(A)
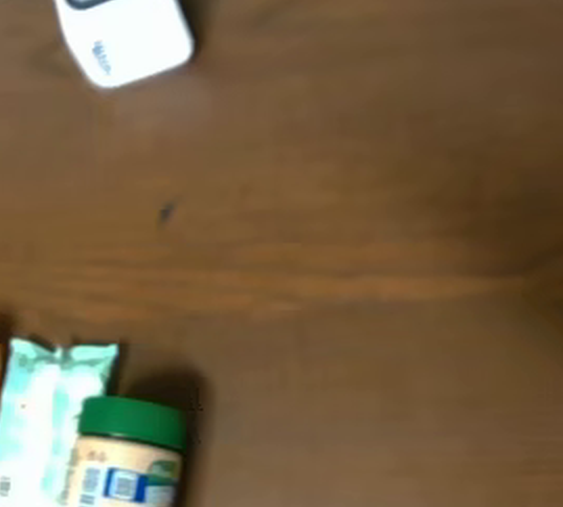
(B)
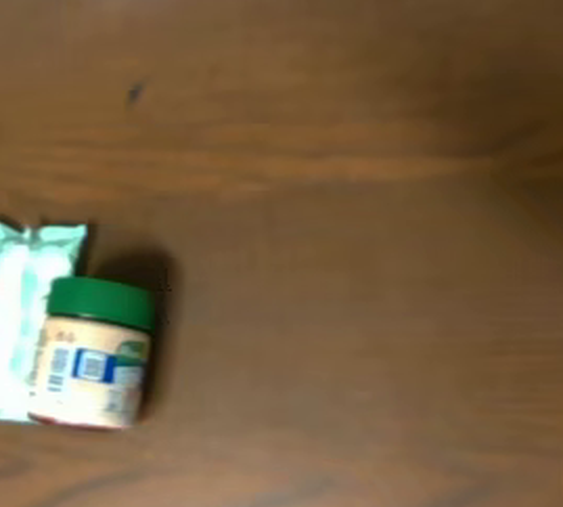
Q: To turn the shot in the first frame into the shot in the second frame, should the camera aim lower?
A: Yes.
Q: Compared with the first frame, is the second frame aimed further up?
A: No.
